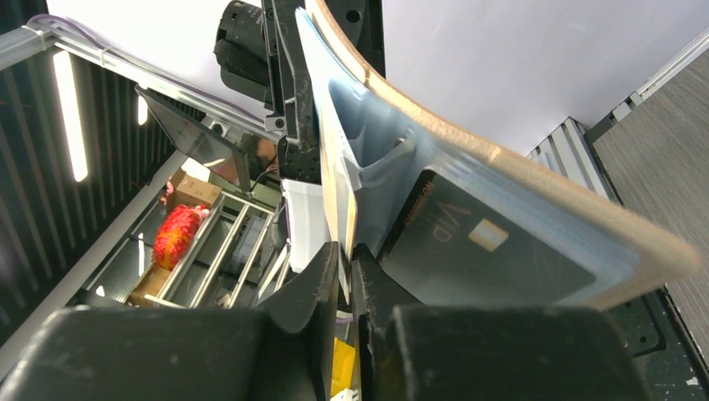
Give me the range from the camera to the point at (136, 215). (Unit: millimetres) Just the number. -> 3981
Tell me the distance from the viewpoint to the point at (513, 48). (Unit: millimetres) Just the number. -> 566
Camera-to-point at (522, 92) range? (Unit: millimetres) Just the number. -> 613
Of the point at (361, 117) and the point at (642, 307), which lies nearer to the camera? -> point at (361, 117)
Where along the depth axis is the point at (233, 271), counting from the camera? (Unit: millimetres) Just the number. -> 3866
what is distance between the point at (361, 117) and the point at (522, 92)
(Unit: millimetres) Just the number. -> 596
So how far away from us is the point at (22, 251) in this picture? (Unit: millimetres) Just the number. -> 2756
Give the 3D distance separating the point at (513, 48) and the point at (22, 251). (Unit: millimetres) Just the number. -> 3589
